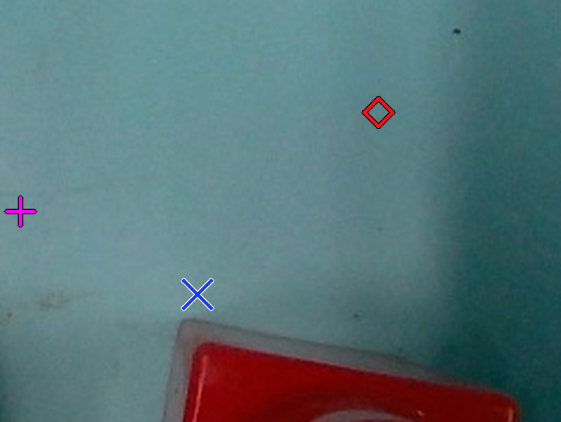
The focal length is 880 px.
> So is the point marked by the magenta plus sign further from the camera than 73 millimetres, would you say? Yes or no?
yes
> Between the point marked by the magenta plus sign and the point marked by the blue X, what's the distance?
25 millimetres
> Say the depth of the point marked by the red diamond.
121 millimetres
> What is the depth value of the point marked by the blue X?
115 millimetres
